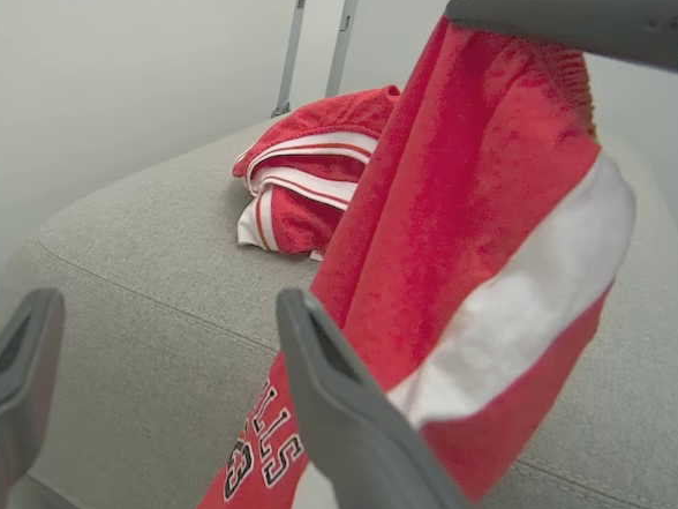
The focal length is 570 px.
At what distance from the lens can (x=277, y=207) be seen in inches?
16.06

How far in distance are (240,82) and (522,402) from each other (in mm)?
1204

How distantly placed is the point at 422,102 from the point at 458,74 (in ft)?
0.05

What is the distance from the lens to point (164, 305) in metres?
0.38

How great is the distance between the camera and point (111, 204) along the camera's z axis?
0.47 meters

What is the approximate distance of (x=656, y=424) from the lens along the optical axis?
358 mm

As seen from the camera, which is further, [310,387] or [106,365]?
[106,365]

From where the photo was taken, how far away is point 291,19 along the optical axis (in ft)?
4.67

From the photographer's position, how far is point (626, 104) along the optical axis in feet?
4.25

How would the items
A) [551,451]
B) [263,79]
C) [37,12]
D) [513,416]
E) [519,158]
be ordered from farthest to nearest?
1. [263,79]
2. [37,12]
3. [551,451]
4. [519,158]
5. [513,416]

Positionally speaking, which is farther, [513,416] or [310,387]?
[513,416]

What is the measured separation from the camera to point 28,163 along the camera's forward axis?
0.73 meters

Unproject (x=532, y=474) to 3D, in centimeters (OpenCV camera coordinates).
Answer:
(9.8, 11.6, 32.6)

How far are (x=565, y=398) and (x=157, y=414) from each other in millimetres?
248

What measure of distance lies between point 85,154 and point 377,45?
0.82 m

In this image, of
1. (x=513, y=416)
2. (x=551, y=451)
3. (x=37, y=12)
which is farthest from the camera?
(x=37, y=12)

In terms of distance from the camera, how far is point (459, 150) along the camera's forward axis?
0.22 m

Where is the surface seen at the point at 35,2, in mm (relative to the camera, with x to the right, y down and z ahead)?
(-377, -324, 651)

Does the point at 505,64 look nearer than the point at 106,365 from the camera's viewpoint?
Yes

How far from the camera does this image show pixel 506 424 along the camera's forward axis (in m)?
0.19

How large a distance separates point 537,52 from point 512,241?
0.07m

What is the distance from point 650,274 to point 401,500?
0.52m

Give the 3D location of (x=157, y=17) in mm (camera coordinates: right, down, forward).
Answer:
(-297, -399, 910)
